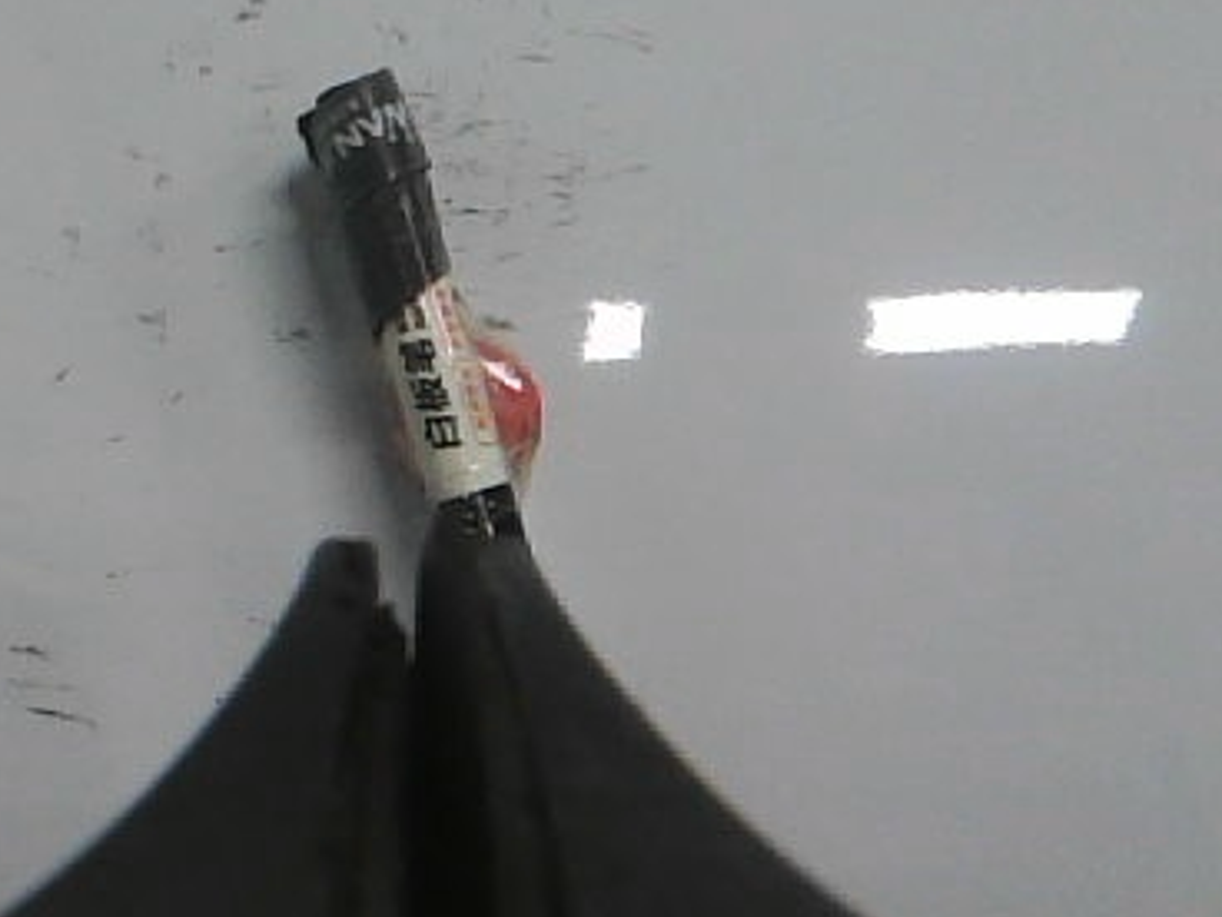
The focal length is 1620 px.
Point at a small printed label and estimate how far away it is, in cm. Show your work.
Pixel: (436, 373)
Endpoints: (415, 301), (470, 493)
Span in pixels = √((470 − 415)² + (493 − 301)²) = 200 px
True span ≈ 3.4 cm
Distance from the camera = focal length × true span / span in pixels = 1620 × 3.4 / 200 = 27.5 cm
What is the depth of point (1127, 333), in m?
0.32
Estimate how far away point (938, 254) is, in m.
0.32
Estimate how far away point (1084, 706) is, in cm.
31.2
